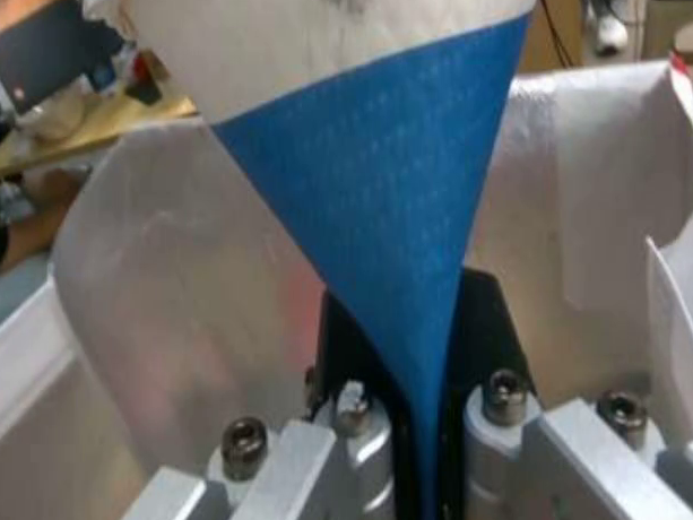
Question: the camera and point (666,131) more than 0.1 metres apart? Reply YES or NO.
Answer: YES

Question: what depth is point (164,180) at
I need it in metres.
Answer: 0.304

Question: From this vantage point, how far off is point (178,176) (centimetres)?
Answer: 30.3

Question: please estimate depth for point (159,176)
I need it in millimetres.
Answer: 304

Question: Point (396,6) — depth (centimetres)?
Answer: 7.6

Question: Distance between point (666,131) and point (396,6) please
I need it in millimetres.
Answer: 184

